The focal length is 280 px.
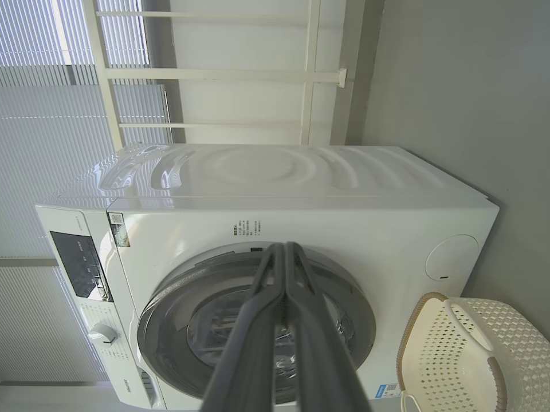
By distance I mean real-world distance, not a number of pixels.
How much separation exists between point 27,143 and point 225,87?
2.994 feet

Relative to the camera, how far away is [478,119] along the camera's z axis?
553 mm

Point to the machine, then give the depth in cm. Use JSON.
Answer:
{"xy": [356, 217], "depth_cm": 45.1}

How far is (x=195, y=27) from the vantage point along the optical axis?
100.4cm

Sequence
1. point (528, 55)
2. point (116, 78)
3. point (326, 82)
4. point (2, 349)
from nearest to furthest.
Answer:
point (528, 55), point (116, 78), point (326, 82), point (2, 349)

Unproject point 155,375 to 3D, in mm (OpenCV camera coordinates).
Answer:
(-259, 369, 605)

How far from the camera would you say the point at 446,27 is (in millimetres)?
638

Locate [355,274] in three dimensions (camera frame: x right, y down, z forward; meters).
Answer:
(0.146, 0.126, 0.518)

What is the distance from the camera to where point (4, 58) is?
104.9 cm

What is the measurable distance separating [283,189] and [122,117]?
3.169 feet

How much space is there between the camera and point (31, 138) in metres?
1.192

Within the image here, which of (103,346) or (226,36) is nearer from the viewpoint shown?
(103,346)

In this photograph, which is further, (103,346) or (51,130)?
(51,130)

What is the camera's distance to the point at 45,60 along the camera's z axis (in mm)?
1062

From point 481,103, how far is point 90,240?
0.753m

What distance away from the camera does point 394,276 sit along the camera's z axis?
527 mm

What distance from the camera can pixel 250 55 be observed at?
1.064 meters

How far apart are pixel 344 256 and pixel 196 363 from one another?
39.1cm
